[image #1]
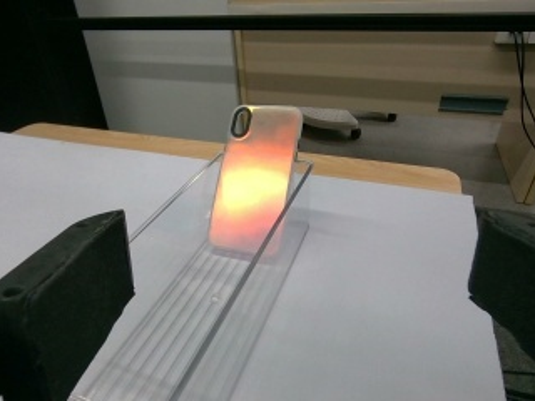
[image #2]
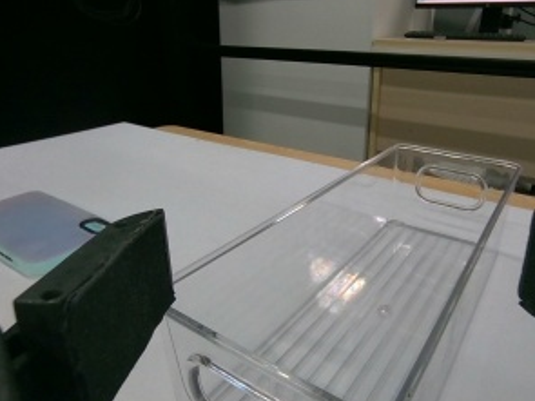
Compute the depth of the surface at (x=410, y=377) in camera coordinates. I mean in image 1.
23.8 cm.
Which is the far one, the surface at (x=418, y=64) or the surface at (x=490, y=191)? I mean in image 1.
The surface at (x=490, y=191).
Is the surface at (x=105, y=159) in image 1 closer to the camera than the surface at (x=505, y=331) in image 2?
No.
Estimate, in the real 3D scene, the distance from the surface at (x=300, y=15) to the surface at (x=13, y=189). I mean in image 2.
129.4 cm.
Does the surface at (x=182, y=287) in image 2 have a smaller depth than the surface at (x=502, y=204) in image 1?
Yes.
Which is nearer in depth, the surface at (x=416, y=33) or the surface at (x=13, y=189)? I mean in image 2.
The surface at (x=13, y=189).
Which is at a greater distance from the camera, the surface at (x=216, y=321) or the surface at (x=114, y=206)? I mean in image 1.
The surface at (x=114, y=206).
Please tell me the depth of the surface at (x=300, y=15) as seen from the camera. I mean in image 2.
147.5 cm.
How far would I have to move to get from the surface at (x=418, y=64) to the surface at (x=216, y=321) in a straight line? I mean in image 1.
132.3 cm.
